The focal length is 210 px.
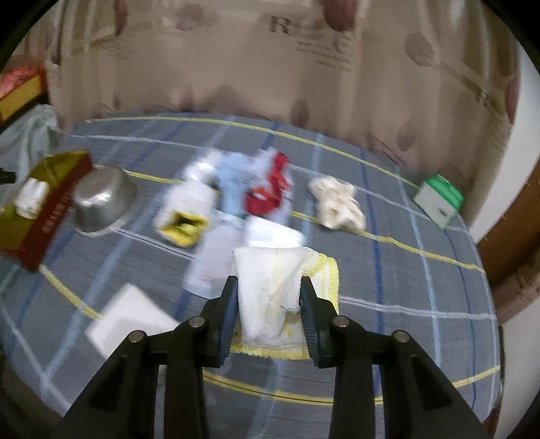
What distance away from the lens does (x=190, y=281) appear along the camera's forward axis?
18.5cm

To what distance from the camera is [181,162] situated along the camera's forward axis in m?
0.325

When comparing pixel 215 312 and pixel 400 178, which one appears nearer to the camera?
pixel 215 312

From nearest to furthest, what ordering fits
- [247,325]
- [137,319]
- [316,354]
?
1. [316,354]
2. [247,325]
3. [137,319]

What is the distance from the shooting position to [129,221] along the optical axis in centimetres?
23.2

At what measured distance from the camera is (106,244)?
7.96 inches

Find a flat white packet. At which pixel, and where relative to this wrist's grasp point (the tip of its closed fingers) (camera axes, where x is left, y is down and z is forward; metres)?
(273, 235), offset (-0.004, -0.030, 0.084)

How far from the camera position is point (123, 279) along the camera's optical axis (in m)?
0.180

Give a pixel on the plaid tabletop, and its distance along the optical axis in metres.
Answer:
(405, 270), 0.247 metres

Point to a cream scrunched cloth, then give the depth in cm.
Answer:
(338, 203), 26.4 cm

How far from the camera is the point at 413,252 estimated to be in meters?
0.274

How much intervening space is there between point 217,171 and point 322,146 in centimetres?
25.4

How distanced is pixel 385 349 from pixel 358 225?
221 millimetres

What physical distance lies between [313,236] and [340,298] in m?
0.088

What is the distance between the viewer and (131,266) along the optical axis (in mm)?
193

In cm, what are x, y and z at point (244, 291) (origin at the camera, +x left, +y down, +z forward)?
(1.3, 3.4, 10.9)

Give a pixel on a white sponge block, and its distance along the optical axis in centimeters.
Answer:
(130, 321), 13.2 centimeters

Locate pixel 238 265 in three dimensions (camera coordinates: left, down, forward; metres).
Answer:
(0.018, 0.022, 0.121)

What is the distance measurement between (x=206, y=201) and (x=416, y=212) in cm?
39.3

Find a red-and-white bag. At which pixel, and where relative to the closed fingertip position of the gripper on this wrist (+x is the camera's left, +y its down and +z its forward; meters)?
[267, 189], offset (0.003, -0.080, 0.096)

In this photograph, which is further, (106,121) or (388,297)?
(106,121)

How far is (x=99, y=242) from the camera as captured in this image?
203mm
